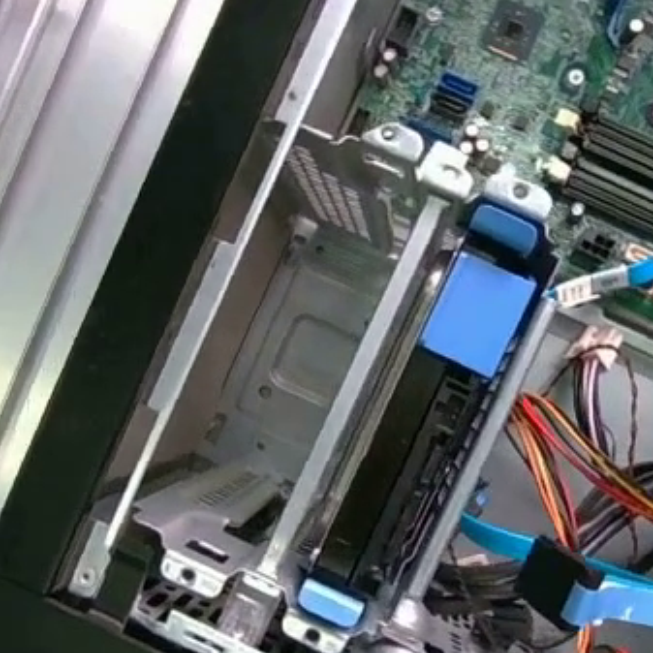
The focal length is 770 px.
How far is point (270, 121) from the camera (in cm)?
18.1
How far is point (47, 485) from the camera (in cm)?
18.2
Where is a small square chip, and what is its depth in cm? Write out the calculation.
Position in the image: (512, 31)
Edges: (500, 56), (526, 5)
Apparent size = √((526 − 500)² + (56 − 5)²) = 57 px
Physical size ≈ 2.4 cm
Distance from the camera = focal length × physical size ÷ apparent size = 770 × 2.4 ÷ 57 = 32.4 cm
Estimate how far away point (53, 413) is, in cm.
18.1
